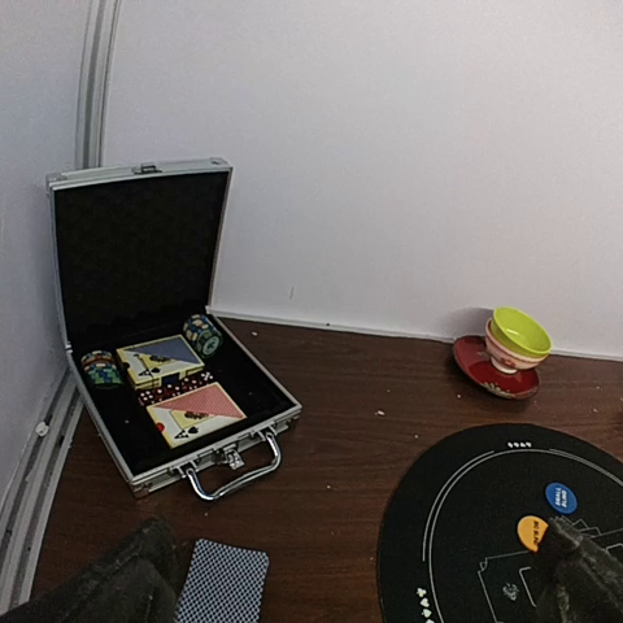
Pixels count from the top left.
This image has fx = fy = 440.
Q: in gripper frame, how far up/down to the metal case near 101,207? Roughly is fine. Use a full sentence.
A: The up/down offset of the metal case near 101,207 from the tool axis, in the end effector's frame, is 0.04 m up.
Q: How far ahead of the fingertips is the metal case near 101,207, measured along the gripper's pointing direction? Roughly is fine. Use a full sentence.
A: Along the gripper's pointing direction, the metal case near 101,207 lies ahead of the fingertips by 0.33 m.
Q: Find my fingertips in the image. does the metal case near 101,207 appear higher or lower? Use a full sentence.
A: In the image, the metal case near 101,207 appears higher than the fingertips.
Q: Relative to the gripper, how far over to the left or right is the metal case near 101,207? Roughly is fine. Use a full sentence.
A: For the fingers to line up with the metal case near 101,207, the hand should shift 0.25 m to the left.
